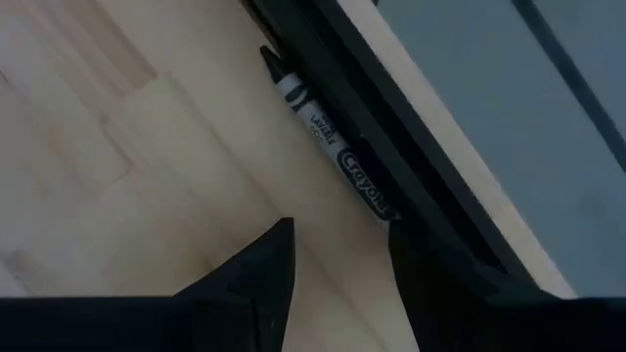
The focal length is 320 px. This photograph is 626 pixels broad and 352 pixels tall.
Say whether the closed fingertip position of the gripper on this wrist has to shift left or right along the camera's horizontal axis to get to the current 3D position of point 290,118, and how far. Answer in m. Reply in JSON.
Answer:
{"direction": "left", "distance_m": 0.020}

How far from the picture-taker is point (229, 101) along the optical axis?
109mm

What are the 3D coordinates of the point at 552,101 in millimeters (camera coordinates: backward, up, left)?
(-132, 32, -98)

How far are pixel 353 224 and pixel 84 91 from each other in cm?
9.9

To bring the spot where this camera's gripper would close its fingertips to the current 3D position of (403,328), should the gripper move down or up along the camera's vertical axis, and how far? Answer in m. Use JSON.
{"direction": "down", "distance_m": 0.036}

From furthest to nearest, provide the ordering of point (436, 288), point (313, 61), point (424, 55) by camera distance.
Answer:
point (424, 55), point (313, 61), point (436, 288)

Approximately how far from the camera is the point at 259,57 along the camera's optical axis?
11.0cm

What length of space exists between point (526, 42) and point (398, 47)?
6.4 cm

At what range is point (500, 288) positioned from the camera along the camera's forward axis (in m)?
0.062

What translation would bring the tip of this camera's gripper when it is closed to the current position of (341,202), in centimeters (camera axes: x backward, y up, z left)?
(-0.4, 1.0, 0.2)

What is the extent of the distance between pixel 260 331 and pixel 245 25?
0.096m

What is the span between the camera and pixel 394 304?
0.116 metres

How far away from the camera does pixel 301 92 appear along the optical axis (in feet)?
0.343

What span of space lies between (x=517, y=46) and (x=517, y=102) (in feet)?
0.076

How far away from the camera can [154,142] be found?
0.343ft

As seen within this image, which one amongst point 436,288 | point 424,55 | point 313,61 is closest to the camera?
point 436,288

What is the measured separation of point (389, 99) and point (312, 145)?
30 millimetres

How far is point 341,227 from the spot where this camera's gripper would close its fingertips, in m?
0.005

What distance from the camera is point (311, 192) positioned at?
0.112 meters

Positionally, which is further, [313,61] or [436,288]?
[313,61]

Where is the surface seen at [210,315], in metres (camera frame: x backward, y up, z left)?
(-0.041, -0.018, 0.014)

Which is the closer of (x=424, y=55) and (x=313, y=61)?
(x=313, y=61)

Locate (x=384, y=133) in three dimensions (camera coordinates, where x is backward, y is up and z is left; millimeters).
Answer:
(-100, 14, -21)

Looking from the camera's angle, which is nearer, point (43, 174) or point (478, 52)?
point (43, 174)

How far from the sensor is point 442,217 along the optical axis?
4.00 inches

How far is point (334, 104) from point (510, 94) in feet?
0.260

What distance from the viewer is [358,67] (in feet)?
0.329
